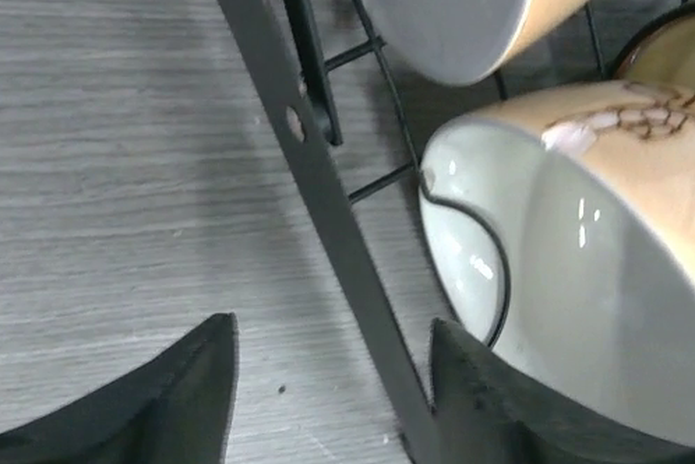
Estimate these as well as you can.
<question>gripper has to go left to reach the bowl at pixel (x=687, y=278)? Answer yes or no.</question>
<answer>No.</answer>
